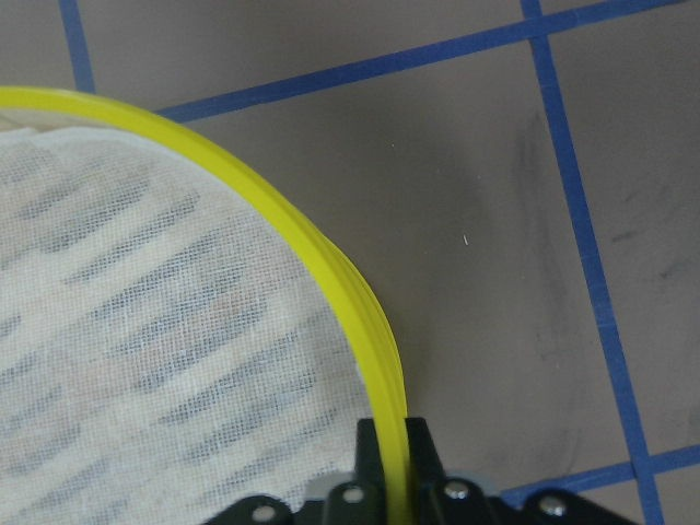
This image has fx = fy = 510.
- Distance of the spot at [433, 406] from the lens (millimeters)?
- 264 mm
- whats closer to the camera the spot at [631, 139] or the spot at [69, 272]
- the spot at [69, 272]
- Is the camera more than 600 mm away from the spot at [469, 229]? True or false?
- false
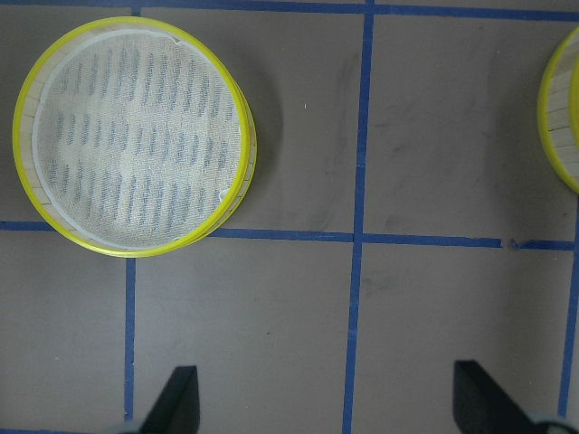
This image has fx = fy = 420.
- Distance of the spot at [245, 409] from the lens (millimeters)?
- 464 mm
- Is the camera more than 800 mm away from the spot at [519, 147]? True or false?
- false
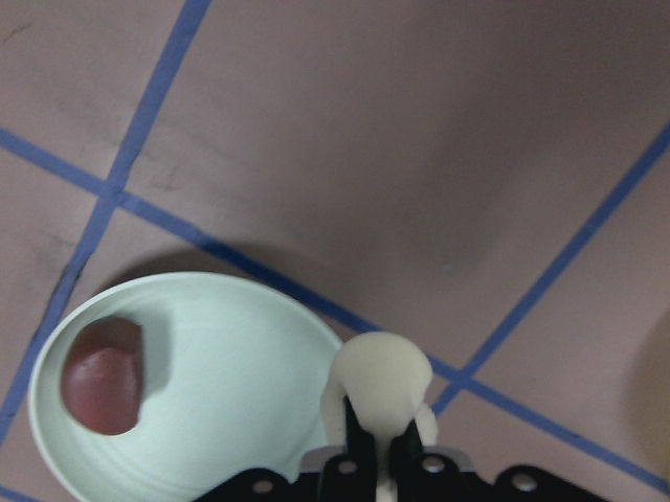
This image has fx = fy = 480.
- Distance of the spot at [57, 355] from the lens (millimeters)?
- 273 mm
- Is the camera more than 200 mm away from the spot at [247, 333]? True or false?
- true
